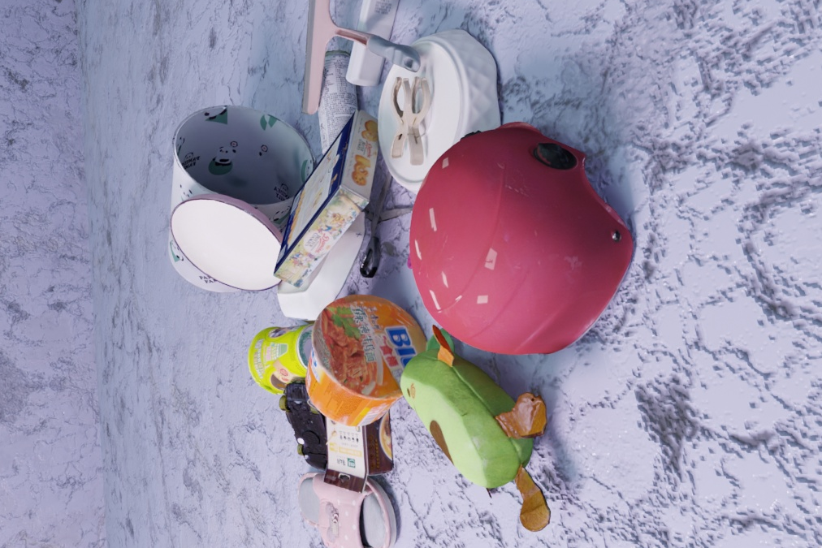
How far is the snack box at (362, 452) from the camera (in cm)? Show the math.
Endpoints: (389, 412), (326, 482)
True size ≈ 13.3 cm
Apparent size = sqrt((389 - 326)^2 + (482 - 412)^2) = 94 px
Focal length ≈ 750 px
Depth = focal length * true size / apparent size = 750 * 13.3 / 94 = 106.1 cm
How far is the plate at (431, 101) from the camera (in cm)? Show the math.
Endpoints: (380, 151), (494, 58)
True size ≈ 17.6 cm
Apparent size = sqrt((494 - 380)^2 + (151 - 58)^2) = 147 px
Depth = focal length * true size / apparent size = 750 * 17.6 / 147 = 89.8 cm
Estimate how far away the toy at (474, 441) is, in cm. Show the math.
Endpoints: (400, 381), (548, 506)
True size ≈ 20.5 cm
Apparent size = sqrt((548 - 400)^2 + (506 - 381)^2) = 194 px
Depth = focal length * true size / apparent size = 750 * 20.5 / 194 = 79.3 cm
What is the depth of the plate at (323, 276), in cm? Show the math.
Endpoints: (278, 305), (365, 228)
True size ≈ 16.6 cm
Apparent size = sqrt((365 - 278)^2 + (305 - 228)^2) = 116 px
Depth = focal length * true size / apparent size = 750 * 16.6 / 116 = 107.3 cm
